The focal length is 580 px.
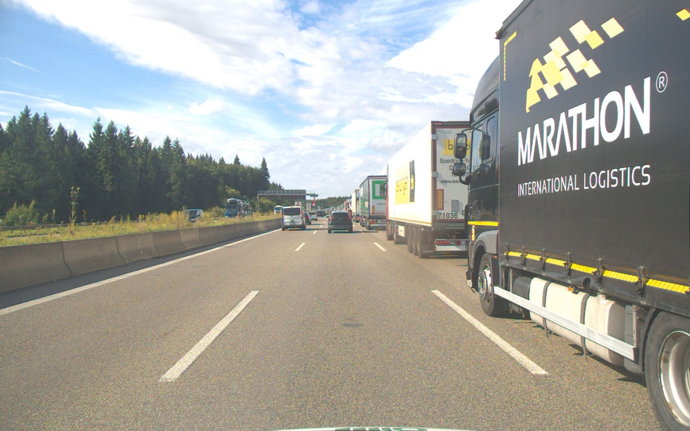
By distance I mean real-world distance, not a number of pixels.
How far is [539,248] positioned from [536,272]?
2.75 feet

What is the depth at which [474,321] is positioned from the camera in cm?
810

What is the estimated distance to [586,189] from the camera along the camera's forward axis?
5278 mm

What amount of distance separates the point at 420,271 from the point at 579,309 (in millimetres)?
9390

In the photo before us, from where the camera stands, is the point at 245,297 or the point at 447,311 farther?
the point at 245,297

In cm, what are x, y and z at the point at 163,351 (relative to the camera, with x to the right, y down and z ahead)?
(-204, 145, 634)

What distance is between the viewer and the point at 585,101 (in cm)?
529

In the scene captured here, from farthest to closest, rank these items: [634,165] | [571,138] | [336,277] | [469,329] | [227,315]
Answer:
[336,277] → [227,315] → [469,329] → [571,138] → [634,165]

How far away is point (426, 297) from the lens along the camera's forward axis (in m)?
10.4

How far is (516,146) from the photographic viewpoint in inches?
289

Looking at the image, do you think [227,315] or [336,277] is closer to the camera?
[227,315]

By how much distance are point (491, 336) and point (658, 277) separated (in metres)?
3.12

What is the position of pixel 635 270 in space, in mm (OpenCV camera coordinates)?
(2206, 430, 4493)

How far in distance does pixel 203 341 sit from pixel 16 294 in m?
6.01

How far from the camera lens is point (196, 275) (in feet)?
46.6

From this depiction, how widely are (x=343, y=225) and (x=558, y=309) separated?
34.9 metres

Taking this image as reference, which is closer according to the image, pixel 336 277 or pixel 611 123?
pixel 611 123

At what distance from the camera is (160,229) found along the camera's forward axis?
22646 mm

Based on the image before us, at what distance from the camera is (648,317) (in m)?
4.39

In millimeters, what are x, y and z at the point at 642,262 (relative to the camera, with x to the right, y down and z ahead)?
(2233, 369, 4443)

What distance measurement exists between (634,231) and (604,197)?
1.49 feet

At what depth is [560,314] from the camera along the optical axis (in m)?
5.93

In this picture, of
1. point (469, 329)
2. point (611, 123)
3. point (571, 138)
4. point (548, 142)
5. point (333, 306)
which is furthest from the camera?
point (333, 306)
